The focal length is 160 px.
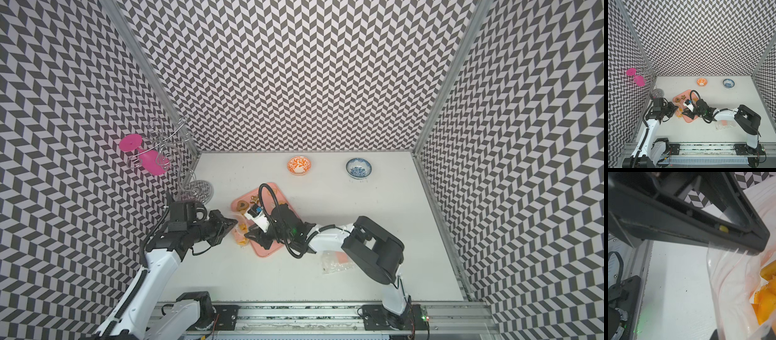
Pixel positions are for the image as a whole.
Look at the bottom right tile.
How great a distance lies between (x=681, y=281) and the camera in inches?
12.13

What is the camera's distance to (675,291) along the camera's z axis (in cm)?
29.9

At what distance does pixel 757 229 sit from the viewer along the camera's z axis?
0.09 metres

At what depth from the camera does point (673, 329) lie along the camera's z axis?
257 millimetres

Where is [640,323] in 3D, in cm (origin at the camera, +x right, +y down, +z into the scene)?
(-8.0, 10.2, 29.5)

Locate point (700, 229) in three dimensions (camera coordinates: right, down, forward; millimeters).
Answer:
(5, -13, 86)

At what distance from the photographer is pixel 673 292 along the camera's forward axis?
0.30 metres

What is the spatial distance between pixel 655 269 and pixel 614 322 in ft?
0.35

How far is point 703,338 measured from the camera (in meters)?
0.22

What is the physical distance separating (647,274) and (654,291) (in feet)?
0.17

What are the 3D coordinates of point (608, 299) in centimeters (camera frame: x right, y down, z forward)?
(-15.1, 7.7, 35.5)

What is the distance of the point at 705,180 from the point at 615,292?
1.035 ft

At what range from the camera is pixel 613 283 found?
1.293ft

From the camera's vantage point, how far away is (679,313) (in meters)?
0.27

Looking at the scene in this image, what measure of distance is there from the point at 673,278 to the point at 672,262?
4.1cm

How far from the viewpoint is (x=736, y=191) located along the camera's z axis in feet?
0.31

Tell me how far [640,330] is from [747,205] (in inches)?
10.29
